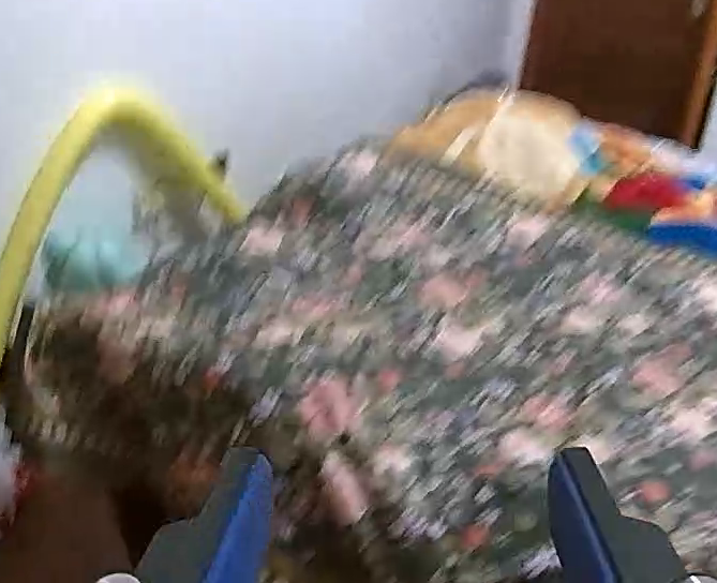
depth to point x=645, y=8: 263.7 cm.
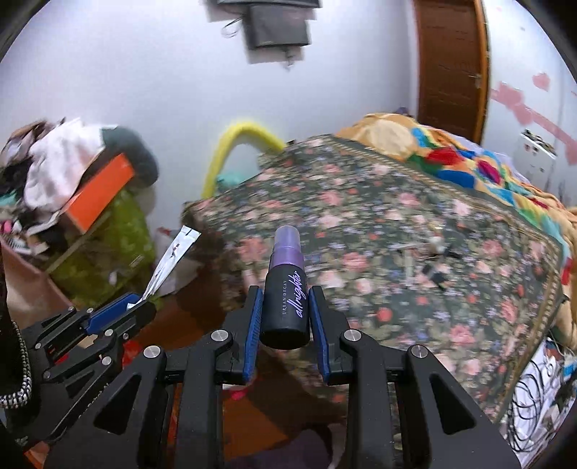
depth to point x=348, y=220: 52.2 cm.
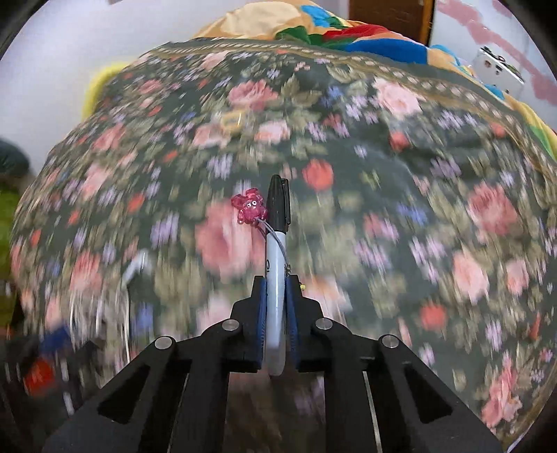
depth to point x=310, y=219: 14.2 cm.
